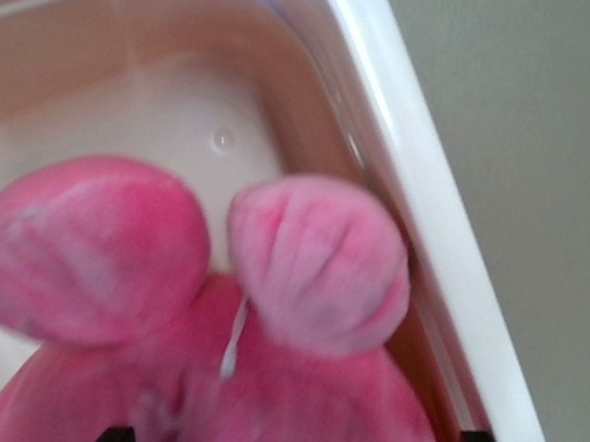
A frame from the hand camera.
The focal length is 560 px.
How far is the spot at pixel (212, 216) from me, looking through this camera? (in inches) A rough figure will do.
10 in or so.
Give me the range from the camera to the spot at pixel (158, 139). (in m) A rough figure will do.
0.26 m or so.
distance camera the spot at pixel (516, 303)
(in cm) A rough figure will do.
Around 27 cm.
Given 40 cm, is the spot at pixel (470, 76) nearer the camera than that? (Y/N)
Y.
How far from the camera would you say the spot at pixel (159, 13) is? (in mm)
That's 227 mm.
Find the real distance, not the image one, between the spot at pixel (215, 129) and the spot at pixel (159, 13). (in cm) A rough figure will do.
Just about 5 cm.
